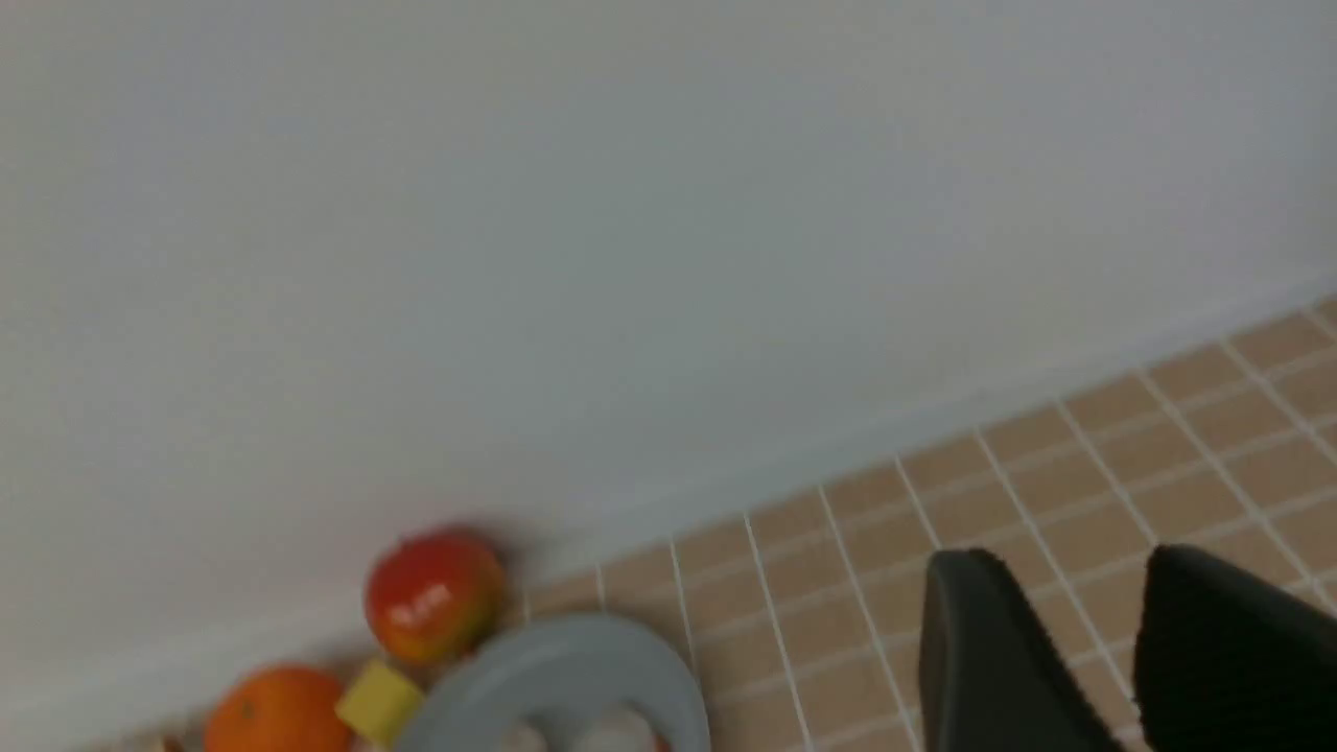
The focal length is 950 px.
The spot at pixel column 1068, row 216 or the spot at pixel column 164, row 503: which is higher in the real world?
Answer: The spot at pixel column 164, row 503
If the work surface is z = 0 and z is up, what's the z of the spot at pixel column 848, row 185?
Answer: 0.177 metres
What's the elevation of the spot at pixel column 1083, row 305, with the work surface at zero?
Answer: 0.043 metres
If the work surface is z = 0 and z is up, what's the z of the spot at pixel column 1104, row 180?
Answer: 0.123 metres
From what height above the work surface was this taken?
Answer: 0.432 metres
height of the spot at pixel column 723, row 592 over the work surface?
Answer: 0.000 metres
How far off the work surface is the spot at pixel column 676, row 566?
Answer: 0.000 metres
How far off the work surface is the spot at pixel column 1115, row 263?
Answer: 0.066 metres
